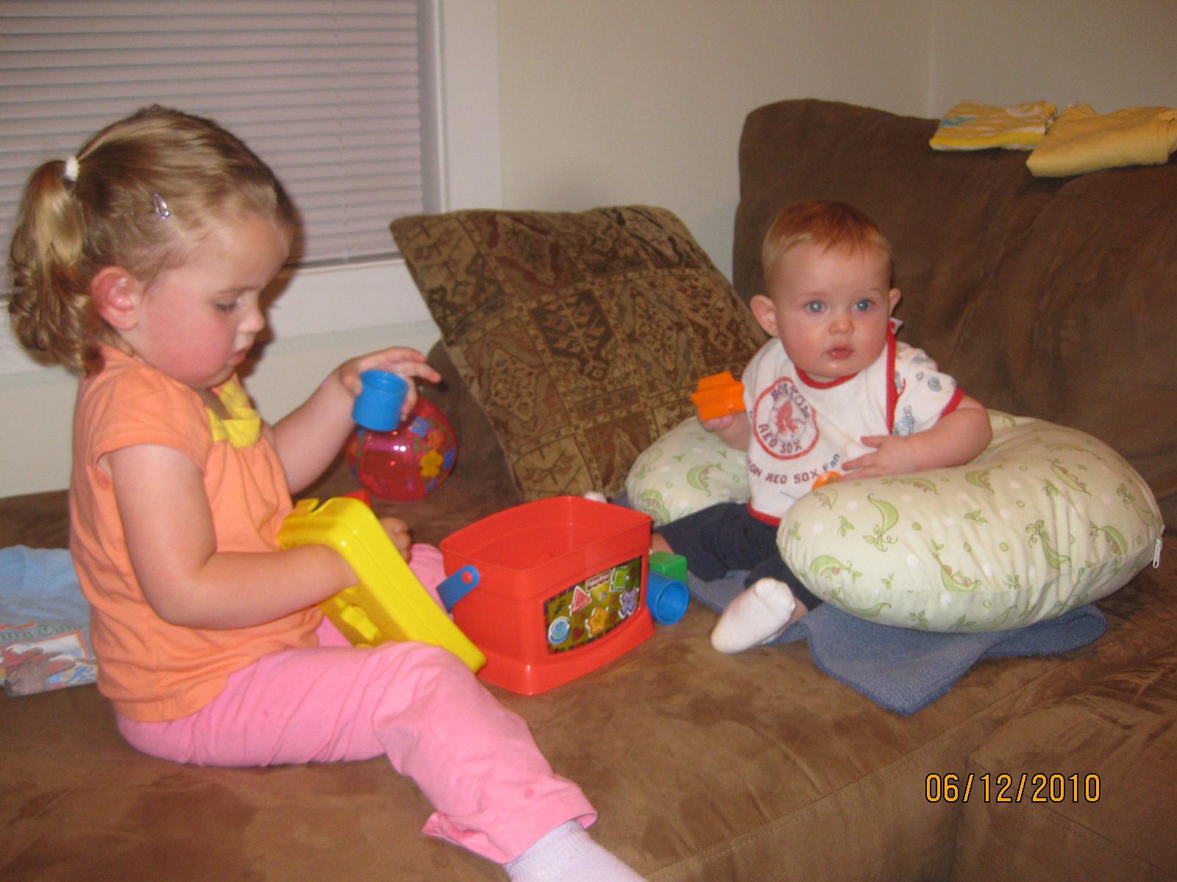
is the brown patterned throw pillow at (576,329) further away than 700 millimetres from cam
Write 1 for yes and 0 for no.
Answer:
1
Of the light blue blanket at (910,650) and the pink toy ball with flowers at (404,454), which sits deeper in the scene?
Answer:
The pink toy ball with flowers
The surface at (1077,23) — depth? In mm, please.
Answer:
1939 millimetres
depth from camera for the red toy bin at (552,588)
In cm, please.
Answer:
136.6 centimetres
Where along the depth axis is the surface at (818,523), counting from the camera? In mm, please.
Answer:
1372 millimetres
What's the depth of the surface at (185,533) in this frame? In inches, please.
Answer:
48.3 inches
